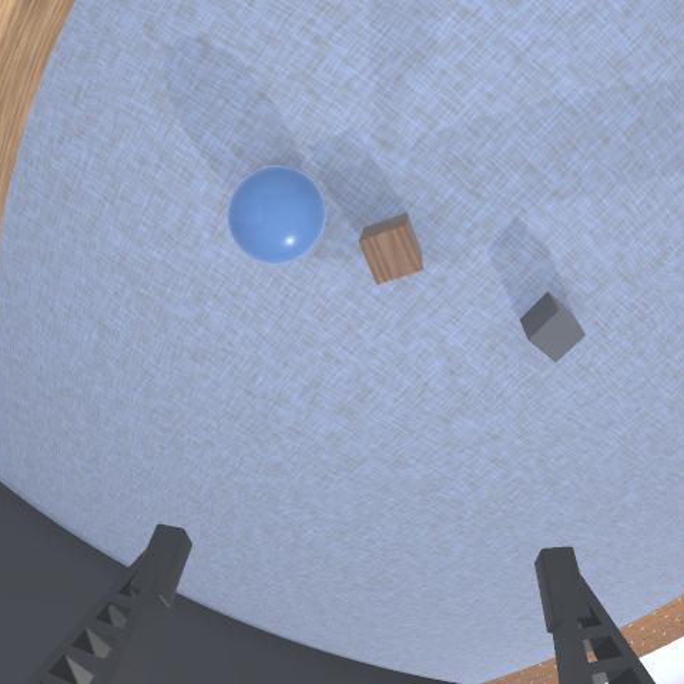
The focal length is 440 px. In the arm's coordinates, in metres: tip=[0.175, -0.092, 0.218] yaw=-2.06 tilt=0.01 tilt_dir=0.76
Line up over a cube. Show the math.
Cube: pixel (391, 248)
Where the gripper would land: (395, 249)
Gap right in the picture ≈ -0.003 m
Gap up in the picture ≈ 0.001 m
Picture right, in the arm's axes = (cos(yaw), sin(yaw)) = (cos(-2.06), sin(-2.06)) = (-0.470, -0.883)
Picture up, in the arm's axes = (-sin(yaw), cos(yaw)) = (0.883, -0.470)
Move = gap right · picture right + gap up · picture up = -0.003 · (-0.470, -0.883) + 0.001 · (0.883, -0.470) = (0.002, 0.002) m
Goal = tip + move = (0.175, -0.092) + (0.002, 0.002) = (0.177, -0.090) m
Distance to move = √(0.002² + 0.002²) = 0.003 m
Lined up already (within 0.02 m)? 0.003 < 0.02, so yes
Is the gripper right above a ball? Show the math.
Ball: pixel (277, 214)
Where the gripper would land: (395, 249)
Gap right in the picture ≈ -0.069 m
Gap up in the picture ≈ 0.032 m
Picture right, in the arm's axes = (cos(yaw), sin(yaw)) = (cos(-2.06), sin(-2.06)) = (-0.470, -0.883)
Picture up, in the arm's axes = (-sin(yaw), cos(yaw)) = (0.883, -0.470)
Move = gap right · picture right + gap up · picture up = -0.069 · (-0.470, -0.883) + 0.032 · (0.883, -0.470) = (0.061, 0.046) m
Goal = tip + move = (0.175, -0.092) + (0.061, 0.046) = (0.236, -0.046) m
Distance to move = √(0.061² + 0.046²) = 0.076 m
Lined up (within 0.02 m)? 0.076 ≥ 0.02, so no
